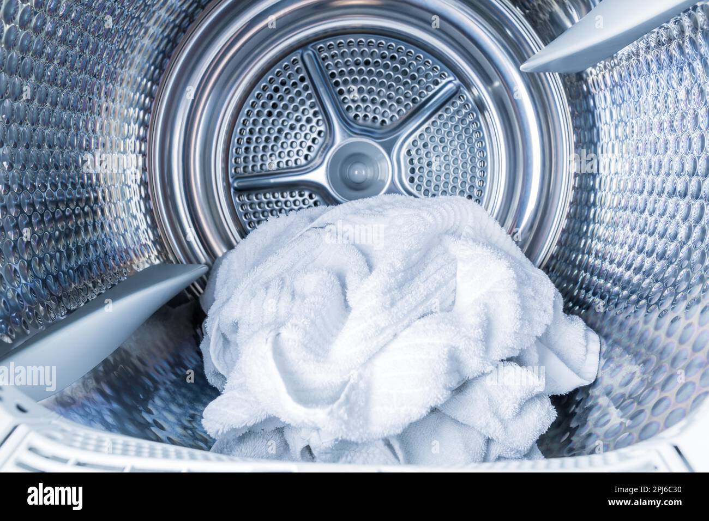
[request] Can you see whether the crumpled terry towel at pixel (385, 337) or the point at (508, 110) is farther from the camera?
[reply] the point at (508, 110)
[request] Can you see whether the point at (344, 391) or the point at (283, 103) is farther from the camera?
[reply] the point at (283, 103)
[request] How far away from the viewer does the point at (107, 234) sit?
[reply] 0.846 metres
